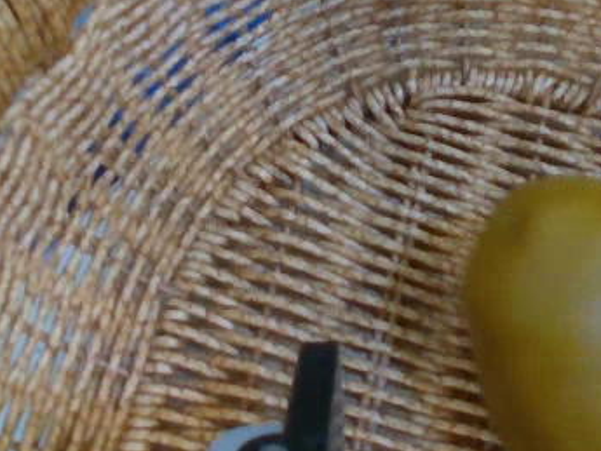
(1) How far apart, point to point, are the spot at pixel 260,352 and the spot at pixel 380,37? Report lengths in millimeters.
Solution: 87 mm.
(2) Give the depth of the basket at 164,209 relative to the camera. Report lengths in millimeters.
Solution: 256 mm.
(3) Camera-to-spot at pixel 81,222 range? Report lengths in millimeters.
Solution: 242 mm.
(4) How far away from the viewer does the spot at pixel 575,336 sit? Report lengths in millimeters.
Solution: 206 mm.
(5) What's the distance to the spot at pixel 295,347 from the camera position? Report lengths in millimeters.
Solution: 253 mm.
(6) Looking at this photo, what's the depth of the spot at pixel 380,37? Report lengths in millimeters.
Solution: 272 mm.
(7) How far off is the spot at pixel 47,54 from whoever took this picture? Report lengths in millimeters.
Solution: 220 mm.
